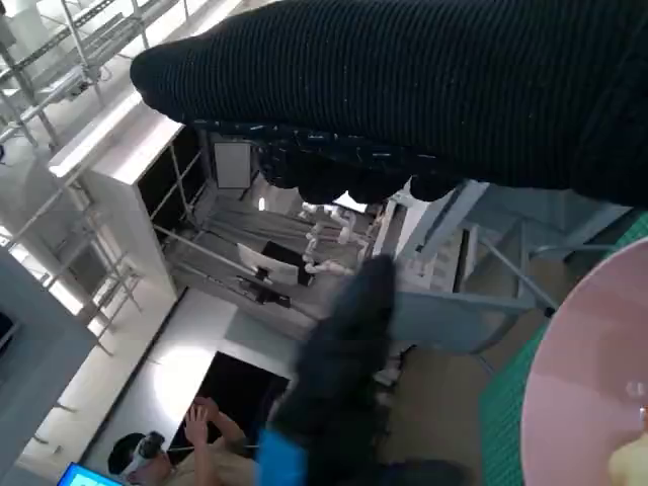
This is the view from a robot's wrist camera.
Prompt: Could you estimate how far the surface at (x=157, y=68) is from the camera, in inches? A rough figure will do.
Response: 3 inches

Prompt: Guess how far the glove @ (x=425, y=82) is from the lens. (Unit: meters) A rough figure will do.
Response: 0.07 meters

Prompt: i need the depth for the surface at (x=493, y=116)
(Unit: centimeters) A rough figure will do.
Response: 7 centimeters

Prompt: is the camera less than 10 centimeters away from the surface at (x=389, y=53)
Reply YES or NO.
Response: YES

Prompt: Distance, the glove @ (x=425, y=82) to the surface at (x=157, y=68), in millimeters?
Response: 57 millimeters

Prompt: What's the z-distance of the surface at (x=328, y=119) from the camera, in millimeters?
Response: 80 millimeters

